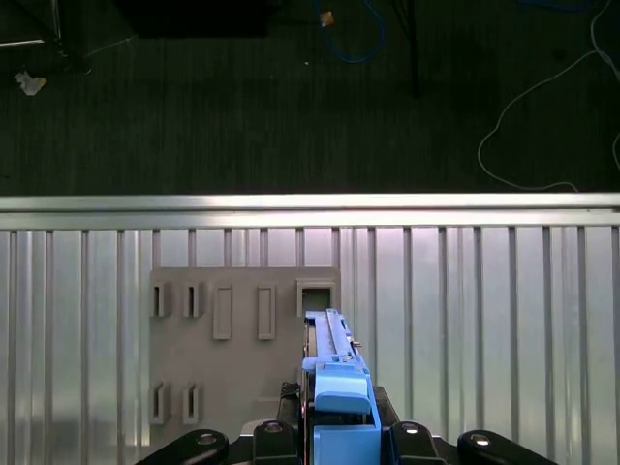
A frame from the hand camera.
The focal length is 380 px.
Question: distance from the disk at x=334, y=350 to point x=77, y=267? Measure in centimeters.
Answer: 37.0

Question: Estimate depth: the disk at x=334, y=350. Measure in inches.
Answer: 6.4

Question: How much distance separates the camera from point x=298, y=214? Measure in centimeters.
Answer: 42.7

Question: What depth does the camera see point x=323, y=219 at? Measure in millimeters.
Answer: 428

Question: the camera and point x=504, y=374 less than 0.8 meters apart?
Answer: yes

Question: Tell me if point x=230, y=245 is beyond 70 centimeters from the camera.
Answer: no

